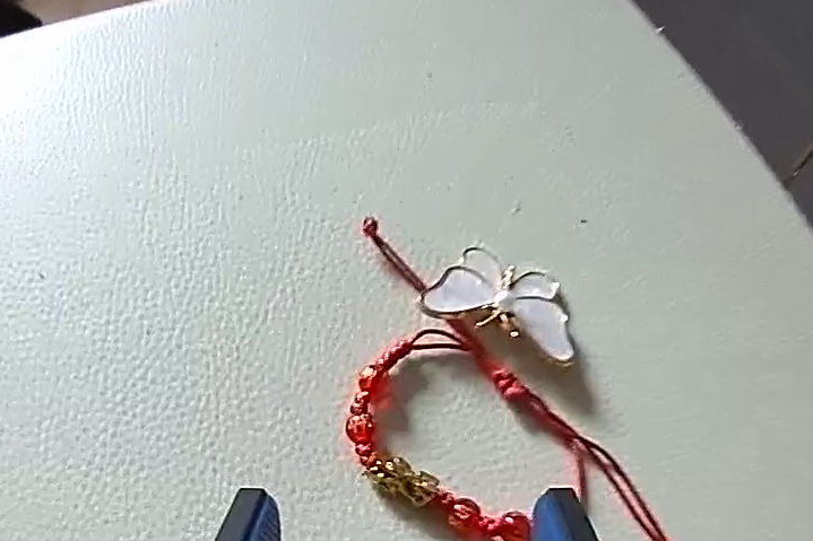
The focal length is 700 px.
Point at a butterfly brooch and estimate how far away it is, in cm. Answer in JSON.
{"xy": [481, 291], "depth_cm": 17.5}
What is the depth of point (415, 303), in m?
0.175
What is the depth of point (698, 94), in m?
0.232
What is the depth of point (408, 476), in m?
0.150
